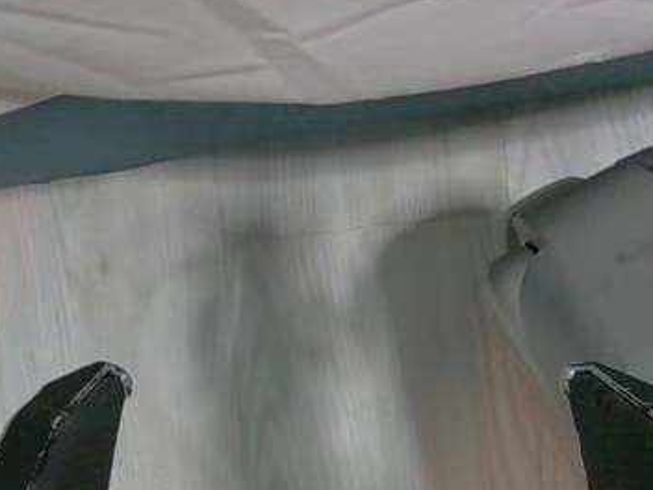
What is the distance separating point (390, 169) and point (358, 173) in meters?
0.022

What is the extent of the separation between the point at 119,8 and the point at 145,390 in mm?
387

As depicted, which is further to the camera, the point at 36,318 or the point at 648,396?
the point at 36,318

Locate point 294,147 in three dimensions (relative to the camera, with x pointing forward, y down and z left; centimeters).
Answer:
(53.1, -6.8, 2.4)

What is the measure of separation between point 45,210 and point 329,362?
24.5cm

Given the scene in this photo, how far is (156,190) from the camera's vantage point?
55.0cm

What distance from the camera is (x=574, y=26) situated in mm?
220

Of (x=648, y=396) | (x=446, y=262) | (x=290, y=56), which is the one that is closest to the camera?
(x=648, y=396)

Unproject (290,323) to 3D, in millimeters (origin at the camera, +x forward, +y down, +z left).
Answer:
(526, 56, 26)

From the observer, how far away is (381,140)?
519 mm

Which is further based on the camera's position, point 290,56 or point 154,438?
point 154,438

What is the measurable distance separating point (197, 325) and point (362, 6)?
368 millimetres

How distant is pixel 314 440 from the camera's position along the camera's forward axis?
51.5cm

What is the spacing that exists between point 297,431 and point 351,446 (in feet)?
0.128

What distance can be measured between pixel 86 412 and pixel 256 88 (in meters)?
0.178

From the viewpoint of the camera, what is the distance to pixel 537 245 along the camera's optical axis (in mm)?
215

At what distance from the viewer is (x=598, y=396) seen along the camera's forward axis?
107 mm

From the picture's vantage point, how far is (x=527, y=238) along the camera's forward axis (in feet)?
0.724

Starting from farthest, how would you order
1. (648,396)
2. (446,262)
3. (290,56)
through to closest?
1. (446,262)
2. (290,56)
3. (648,396)

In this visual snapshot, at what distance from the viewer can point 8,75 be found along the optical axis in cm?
24.6

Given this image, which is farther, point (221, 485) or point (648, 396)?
point (221, 485)

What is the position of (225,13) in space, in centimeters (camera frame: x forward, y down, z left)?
(21.1, -6.5, 2.9)

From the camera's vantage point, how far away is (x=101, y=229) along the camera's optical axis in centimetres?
55.6
